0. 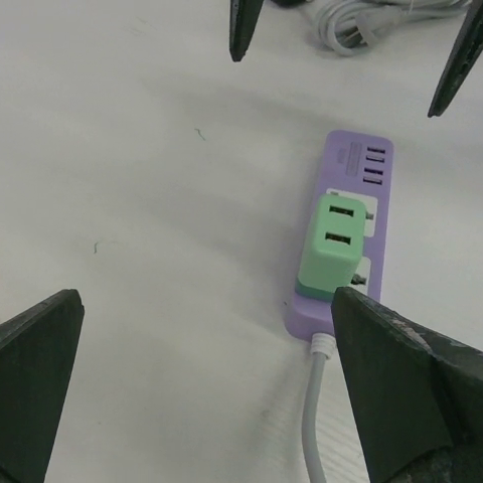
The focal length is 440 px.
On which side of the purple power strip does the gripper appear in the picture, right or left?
Left.
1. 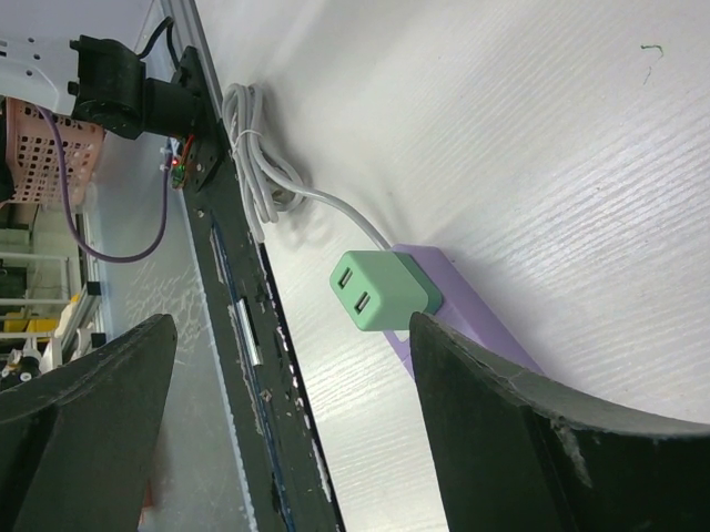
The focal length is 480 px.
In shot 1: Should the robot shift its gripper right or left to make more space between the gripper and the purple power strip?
Left.
